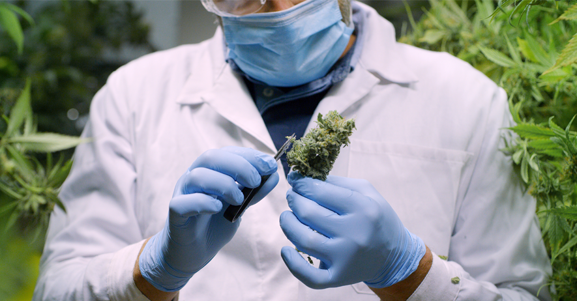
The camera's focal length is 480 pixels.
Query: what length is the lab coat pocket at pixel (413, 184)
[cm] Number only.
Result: 15.2
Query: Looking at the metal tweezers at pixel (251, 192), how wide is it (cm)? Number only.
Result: 1.3
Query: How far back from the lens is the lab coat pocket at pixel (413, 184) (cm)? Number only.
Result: 56.7
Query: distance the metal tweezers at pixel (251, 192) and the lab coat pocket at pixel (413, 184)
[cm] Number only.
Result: 21.2
